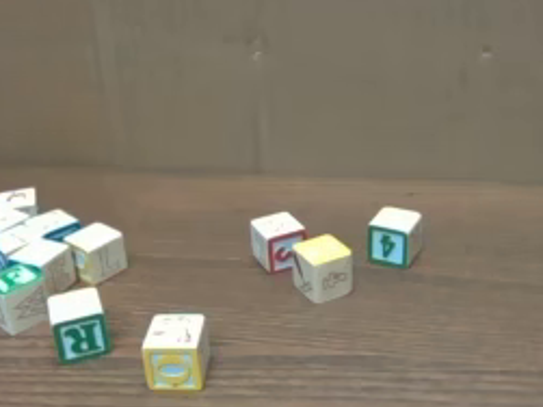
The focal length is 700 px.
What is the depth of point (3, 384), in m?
0.40
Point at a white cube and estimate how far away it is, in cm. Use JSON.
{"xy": [275, 230], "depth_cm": 48.2}
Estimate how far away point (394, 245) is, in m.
0.48
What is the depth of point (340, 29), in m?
0.58
